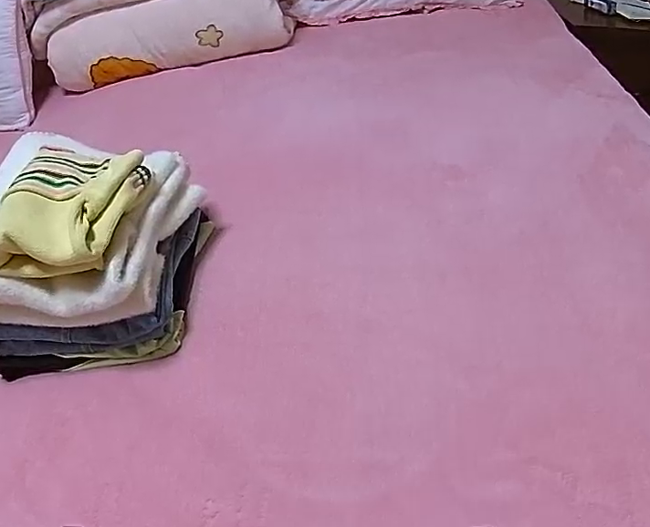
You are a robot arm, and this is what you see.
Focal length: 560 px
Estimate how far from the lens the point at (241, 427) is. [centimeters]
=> 51.5 centimetres.
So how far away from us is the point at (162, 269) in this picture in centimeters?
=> Its depth is about 62.2 centimetres.
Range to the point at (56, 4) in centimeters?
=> It's roughly 112.8 centimetres from the lens.
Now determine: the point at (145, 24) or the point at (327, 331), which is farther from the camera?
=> The point at (145, 24) is the more distant one.
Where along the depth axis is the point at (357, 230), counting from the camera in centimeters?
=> Roughly 71.6 centimetres from the viewpoint.
